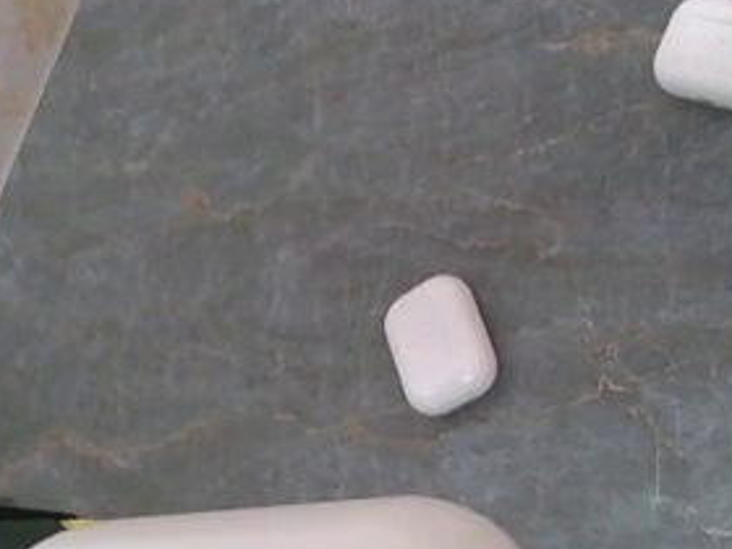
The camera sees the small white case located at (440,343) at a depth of 0.44 m.
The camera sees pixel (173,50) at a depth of 0.64 m.
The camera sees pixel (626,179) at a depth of 0.44 m.
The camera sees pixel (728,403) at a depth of 0.39 m.
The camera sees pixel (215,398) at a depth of 0.53 m.
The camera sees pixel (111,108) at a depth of 0.66 m.
